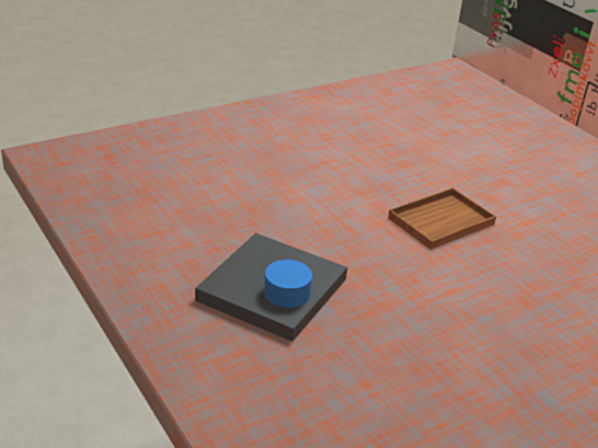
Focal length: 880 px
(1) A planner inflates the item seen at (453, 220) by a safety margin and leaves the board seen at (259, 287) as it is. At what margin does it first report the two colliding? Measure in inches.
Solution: 4.3
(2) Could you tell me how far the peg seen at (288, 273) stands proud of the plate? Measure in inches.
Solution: 0.9
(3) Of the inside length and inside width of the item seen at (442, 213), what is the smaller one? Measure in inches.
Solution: 2.6
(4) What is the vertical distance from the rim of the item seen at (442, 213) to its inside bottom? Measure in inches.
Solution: 0.4
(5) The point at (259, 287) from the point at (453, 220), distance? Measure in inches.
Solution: 10.3
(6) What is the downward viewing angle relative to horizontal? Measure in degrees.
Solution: 34
